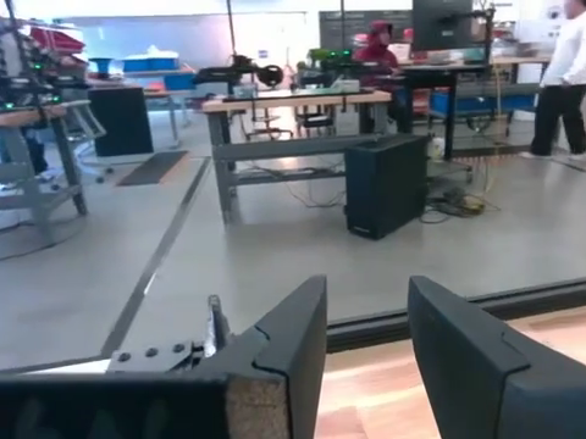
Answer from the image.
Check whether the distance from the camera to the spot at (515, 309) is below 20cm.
no
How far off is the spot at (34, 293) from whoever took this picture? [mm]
2299mm
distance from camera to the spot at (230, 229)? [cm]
286.9cm
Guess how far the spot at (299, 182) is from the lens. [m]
3.692m
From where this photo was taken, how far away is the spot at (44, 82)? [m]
3.007m
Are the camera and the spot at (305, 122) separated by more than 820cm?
no
